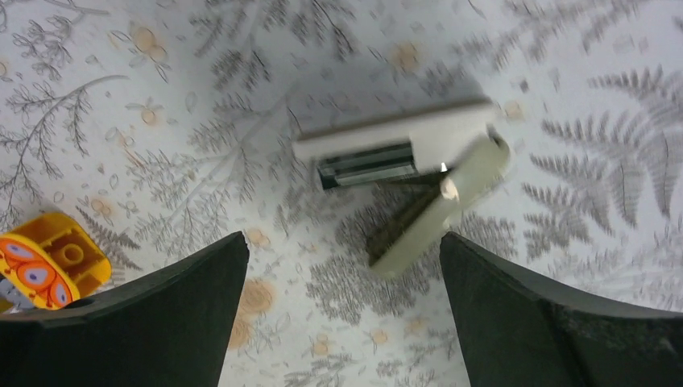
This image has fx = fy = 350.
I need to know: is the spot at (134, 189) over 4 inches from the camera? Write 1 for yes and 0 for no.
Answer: 1
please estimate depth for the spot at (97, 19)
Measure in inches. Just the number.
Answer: 7
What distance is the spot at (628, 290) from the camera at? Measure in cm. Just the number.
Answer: 23
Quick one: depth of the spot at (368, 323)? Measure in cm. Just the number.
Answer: 26
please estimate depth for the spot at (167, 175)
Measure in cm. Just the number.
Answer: 22
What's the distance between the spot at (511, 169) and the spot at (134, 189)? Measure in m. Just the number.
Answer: 0.24
